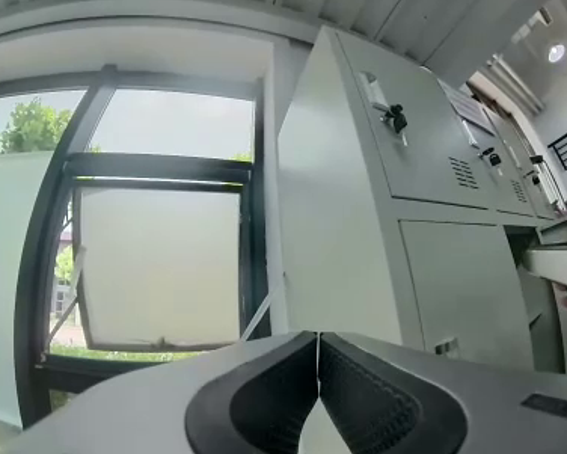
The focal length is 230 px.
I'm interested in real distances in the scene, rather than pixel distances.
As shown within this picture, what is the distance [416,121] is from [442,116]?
0.13 m

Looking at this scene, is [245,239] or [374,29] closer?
[245,239]

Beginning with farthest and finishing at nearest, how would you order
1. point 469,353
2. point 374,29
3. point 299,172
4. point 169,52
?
point 374,29, point 169,52, point 299,172, point 469,353

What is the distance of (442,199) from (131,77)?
5.591ft

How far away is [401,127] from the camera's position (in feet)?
0.92

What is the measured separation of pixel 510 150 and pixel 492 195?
0.38 metres

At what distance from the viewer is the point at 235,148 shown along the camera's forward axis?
1.22 m

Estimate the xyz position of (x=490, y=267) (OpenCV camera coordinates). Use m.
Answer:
(0.318, 0.068, 0.266)

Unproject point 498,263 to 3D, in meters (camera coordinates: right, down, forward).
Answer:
(0.350, 0.065, 0.276)

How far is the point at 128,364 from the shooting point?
28.39 inches

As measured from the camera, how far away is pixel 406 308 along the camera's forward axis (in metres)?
0.21

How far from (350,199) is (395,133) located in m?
0.14

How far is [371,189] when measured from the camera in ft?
0.83

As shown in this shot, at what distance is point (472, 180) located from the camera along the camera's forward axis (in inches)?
13.22

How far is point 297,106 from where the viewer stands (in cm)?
56.4

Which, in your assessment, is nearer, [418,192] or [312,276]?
[418,192]

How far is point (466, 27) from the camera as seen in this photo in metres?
0.94

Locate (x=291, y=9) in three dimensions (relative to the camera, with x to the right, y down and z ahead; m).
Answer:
(0.002, -1.343, 1.084)

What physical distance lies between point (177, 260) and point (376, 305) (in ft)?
3.25

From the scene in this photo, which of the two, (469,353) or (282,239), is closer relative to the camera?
(469,353)

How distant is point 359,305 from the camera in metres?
0.27

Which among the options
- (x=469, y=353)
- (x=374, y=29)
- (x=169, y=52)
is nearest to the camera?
(x=469, y=353)

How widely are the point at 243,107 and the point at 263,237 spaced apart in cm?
89.9
